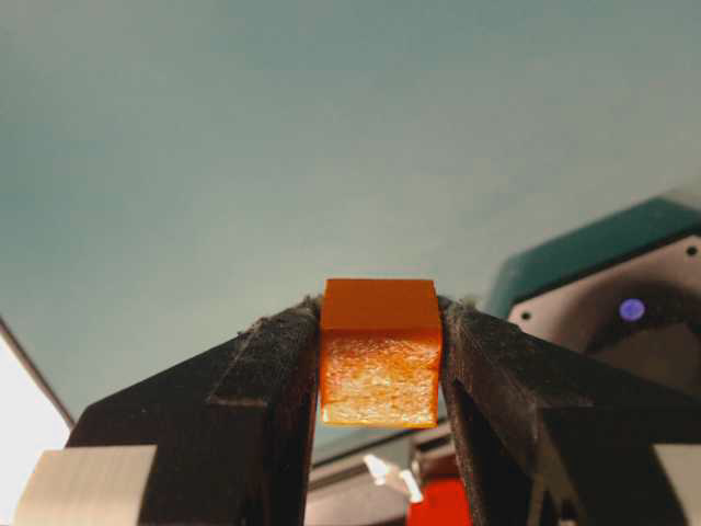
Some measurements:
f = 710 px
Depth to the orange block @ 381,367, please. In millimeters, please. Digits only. 132
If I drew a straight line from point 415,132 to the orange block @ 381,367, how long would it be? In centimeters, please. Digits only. 23.4
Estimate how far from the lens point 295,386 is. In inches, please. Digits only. 4.2
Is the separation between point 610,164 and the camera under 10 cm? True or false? false
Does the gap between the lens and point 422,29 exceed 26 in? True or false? false
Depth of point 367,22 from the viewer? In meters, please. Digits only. 0.327
